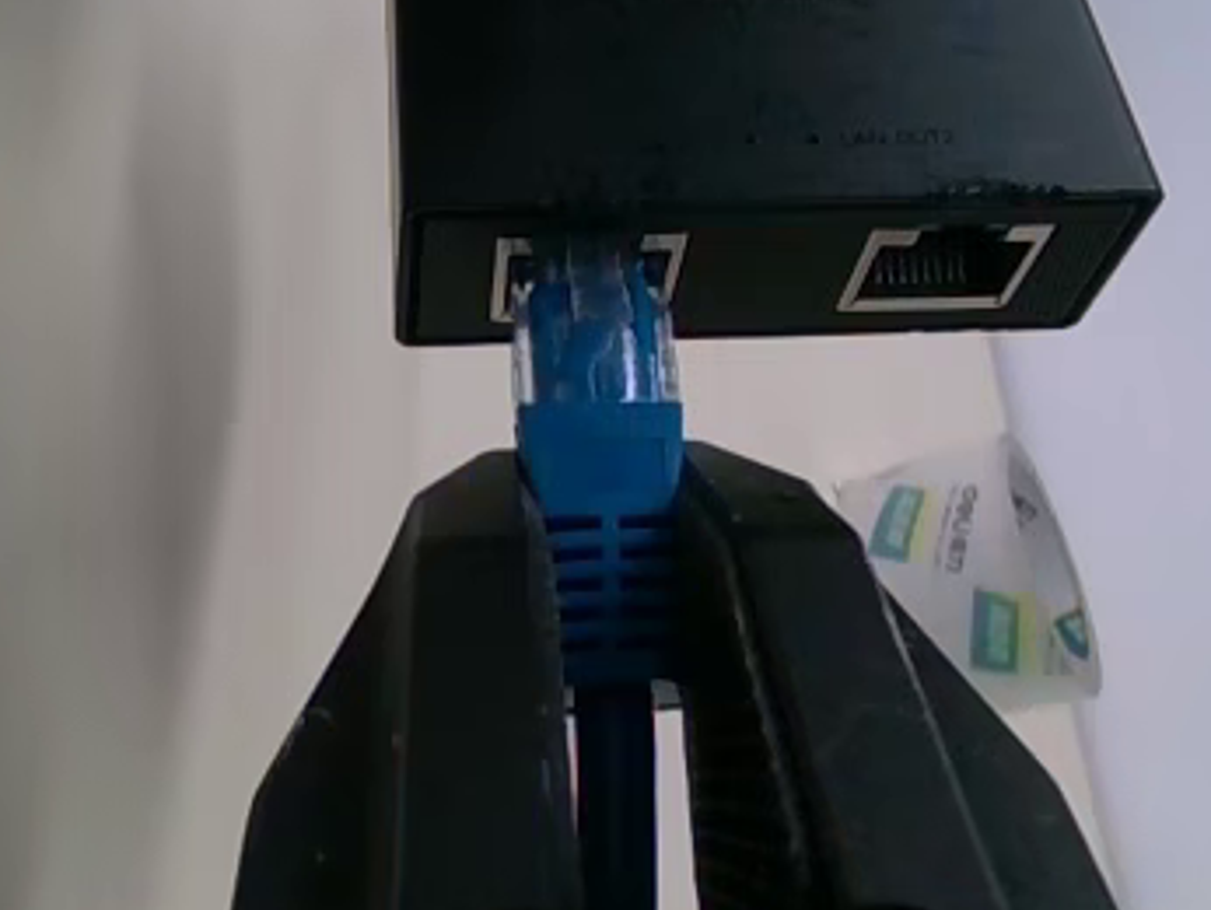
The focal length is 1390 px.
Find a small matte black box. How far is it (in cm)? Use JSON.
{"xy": [792, 54], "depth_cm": 11.4}
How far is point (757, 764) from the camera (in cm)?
6.8
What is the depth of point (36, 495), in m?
0.183
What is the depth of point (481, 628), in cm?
7.2
